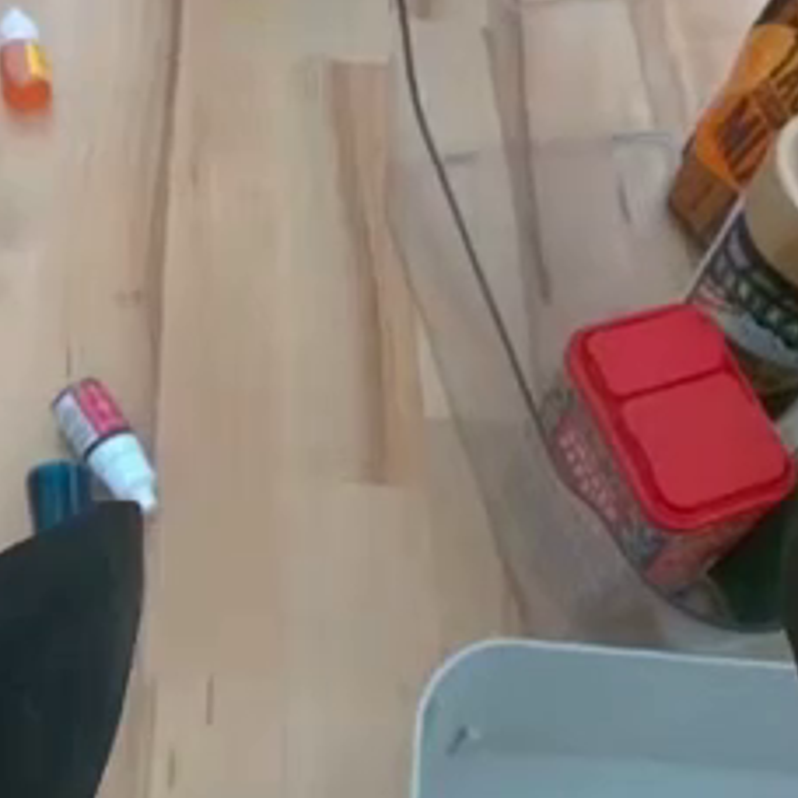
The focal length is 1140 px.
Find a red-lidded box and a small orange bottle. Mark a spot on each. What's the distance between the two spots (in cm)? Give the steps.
Red-lidded box: pixel (673, 453), depth ≈ 30.7 cm
Small orange bottle: pixel (26, 82), depth ≈ 44.5 cm
Difference across the image ≈ 25.6 cm
Depth difference = 44.5 − 30.7 = 13.8 cm
Distance = √(difference across the image² + depth difference²) = √(25.6² + 13.8²) = 29.1 cm
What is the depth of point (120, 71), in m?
0.47
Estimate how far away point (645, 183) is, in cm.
47.5
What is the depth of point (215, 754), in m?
0.33
